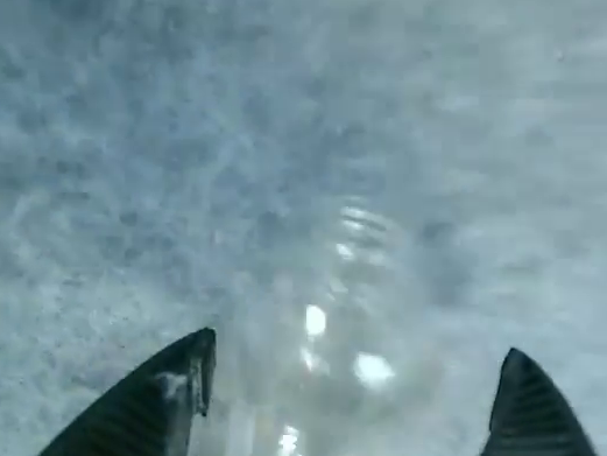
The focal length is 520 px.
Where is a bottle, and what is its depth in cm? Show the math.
Position in the image: (339, 371)
Endpoints: (241, 358), (441, 374)
Size in pixels = sqrt((441 - 241)^2 + (374 - 358)^2) = 201 px
True size ≈ 5.2 cm
Distance from the camera = focal length * true size / size in pixels = 520 * 5.2 / 201 = 13.5 cm
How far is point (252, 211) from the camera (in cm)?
12.1
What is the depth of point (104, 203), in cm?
12.3
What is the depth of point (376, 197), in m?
0.117
